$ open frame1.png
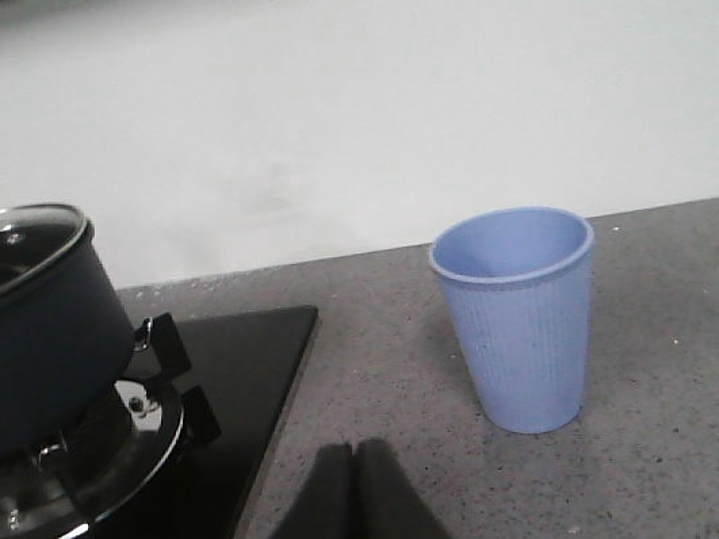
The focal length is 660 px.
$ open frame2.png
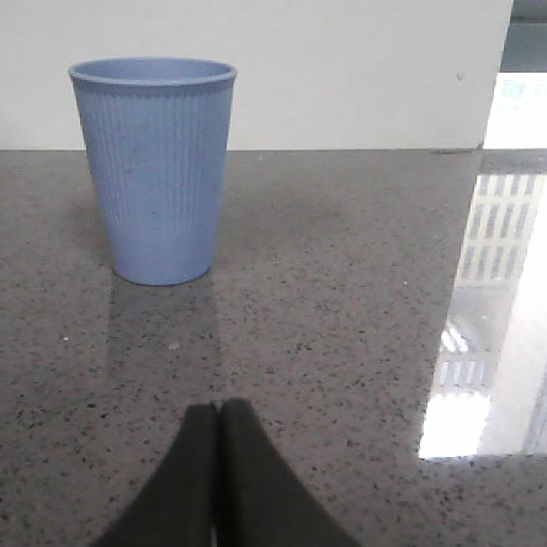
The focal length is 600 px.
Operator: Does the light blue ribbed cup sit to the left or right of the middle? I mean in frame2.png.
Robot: left
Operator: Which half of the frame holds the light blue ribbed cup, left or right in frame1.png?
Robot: right
